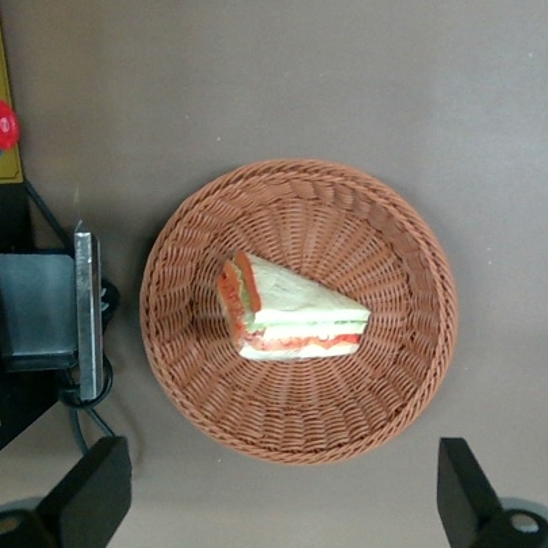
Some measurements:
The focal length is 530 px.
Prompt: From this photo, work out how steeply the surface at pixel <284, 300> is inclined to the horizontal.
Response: Approximately 78 deg.

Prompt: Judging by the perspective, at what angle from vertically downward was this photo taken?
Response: Approximately 14 deg.

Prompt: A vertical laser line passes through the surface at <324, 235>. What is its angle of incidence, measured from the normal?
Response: Approximately 6 deg.

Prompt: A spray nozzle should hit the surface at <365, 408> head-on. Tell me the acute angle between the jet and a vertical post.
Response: Approximately 55 deg.

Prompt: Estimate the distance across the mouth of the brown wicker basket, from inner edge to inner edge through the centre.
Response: Approximately 273mm.

